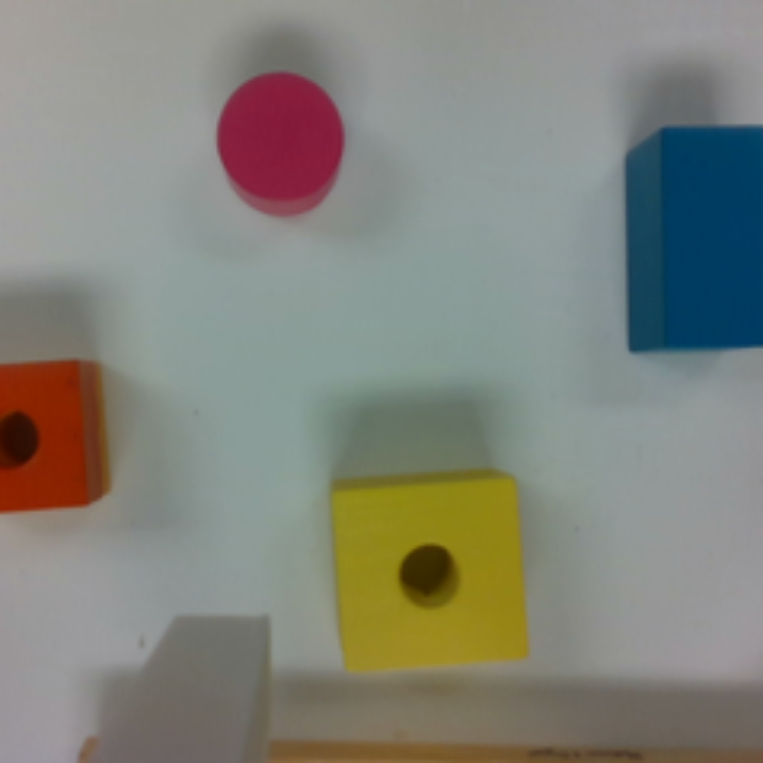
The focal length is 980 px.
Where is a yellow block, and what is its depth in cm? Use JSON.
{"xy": [432, 585], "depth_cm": 27.8}
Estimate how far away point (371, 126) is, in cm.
29.2
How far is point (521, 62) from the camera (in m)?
0.29
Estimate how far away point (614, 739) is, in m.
0.29
